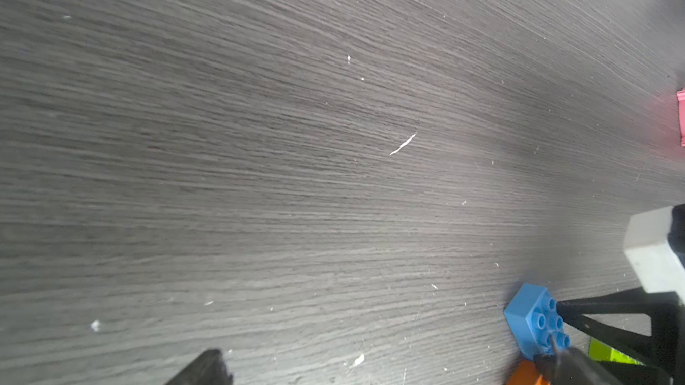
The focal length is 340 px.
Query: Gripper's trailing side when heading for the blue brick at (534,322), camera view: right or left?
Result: left
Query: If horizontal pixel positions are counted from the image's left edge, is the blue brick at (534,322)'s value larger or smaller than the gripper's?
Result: larger
